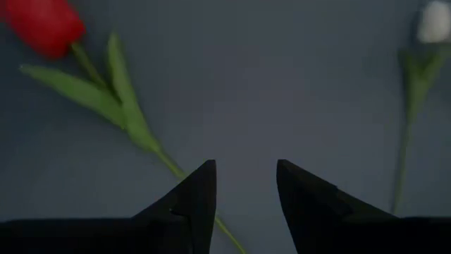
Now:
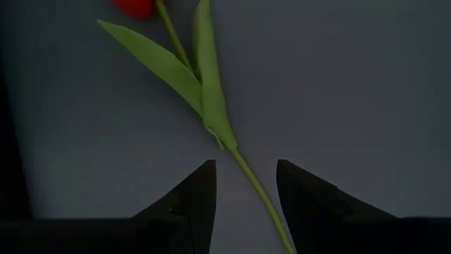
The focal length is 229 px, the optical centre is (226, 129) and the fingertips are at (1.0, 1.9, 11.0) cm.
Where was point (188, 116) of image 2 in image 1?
[110, 128]
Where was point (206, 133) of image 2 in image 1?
[132, 142]
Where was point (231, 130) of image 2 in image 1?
[154, 138]
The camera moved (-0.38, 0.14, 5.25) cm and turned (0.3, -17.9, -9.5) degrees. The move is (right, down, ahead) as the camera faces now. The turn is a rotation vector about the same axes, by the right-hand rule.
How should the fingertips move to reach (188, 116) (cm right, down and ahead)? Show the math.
In image 1: (110, 128)
Lens distortion: small
With the camera's turn undone = (110, 128) rotated by (-0.3, 17.9, 9.5) degrees = (191, 118)
Shift in x = 191 − 188 = 3 px, too small to triangulate
Depth by eye ≈ 15.8 cm
Right of the camera = (x − centre x) × depth ÷ focal length = (188 − 226) × 15.8 ÷ 229 = -2.6 cm
Down from the camera = (y − centre y) × depth ÷ focal length = (116 − 129) × 15.8 ÷ 229 = -0.9 cm
From the fingertips = (right, down, depth) − fingertips = (-2.6, -0.9, 15.8) − (1.0, 1.9, 11.0) = (-3.6, -2.8, 4.8) cm
If I closed now, would that point be between the fingertips? no
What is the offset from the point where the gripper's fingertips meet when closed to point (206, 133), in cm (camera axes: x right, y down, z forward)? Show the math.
In image 1: (132, 142)
Lens distortion: small
With the camera's turn undone = (132, 142) rotated by (-0.3, 17.9, 9.5) degrees = (207, 133)
Shift in x = 207 − 206 = 1 px, too small to triangulate
Depth by eye ≈ 16.2 cm
Right of the camera = (x − centre x) × depth ÷ focal length = (206 − 226) × 16.2 ÷ 229 = -1.4 cm
Down from the camera = (y − centre y) × depth ÷ focal length = (133 − 129) × 16.2 ÷ 229 = 0.3 cm
From the fingertips = (right, down, depth) − fingertips = (-1.4, 0.3, 16.2) − (1.0, 1.9, 11.0) = (-2.4, -1.6, 5.2) cm
If I closed now, would that point be between the fingertips? no
